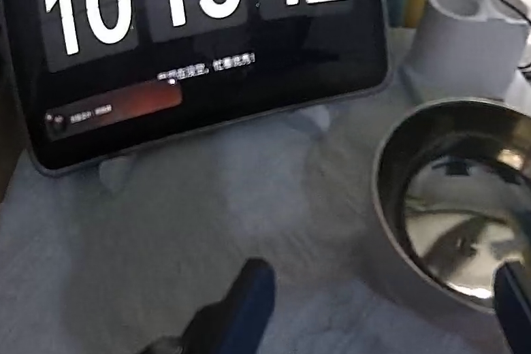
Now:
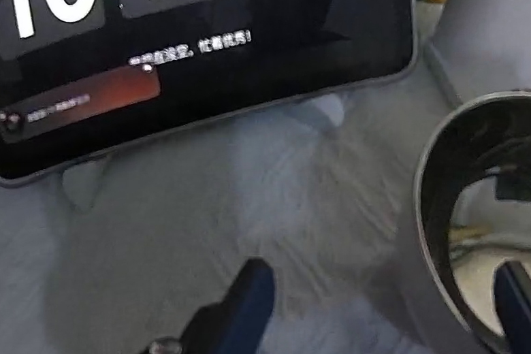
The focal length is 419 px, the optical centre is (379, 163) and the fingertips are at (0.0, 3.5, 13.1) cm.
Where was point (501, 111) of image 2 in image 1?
[450, 114]
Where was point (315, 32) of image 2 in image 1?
[306, 54]
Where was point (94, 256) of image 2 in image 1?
[123, 233]
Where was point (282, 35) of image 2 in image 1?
[279, 57]
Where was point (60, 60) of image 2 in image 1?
[99, 73]
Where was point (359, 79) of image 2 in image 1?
[342, 92]
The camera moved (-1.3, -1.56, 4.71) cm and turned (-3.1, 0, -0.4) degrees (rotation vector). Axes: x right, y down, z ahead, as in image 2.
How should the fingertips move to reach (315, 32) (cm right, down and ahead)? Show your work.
Match in image 1: (306, 54)
Lens distortion: small
Without the rotation = (306, 54) rotated by (3.1, 0, 0.4) degrees = (306, 29)
Parallax in x = 306 − 315 = -9 px, too small to triangulate
Depth by eye ≈ 20.4 cm
Right of the camera ≈ -3.3 cm
Down from the camera ≈ -6.7 cm
From the fingertips = (right, down, depth) − fingertips = (-3.3, -6.7, 20.4) − (0.0, 3.5, 13.1) = (-3.3, -10.2, 7.3) cm
Is that point where the fingertips would close? no
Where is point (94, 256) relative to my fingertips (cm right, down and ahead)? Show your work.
Match in image 1: (123, 233)
Lens distortion: too large to triangulate
Depth by eye ≈ 15.4 cm
Right of the camera ≈ -12.9 cm
Down from the camera ≈ 4.2 cm
From the fingertips = (right, down, depth) − fingertips = (-12.9, 4.2, 15.4) − (0.0, 3.5, 13.1) = (-12.9, 0.7, 2.3) cm
Is that point where the fingertips would close? no
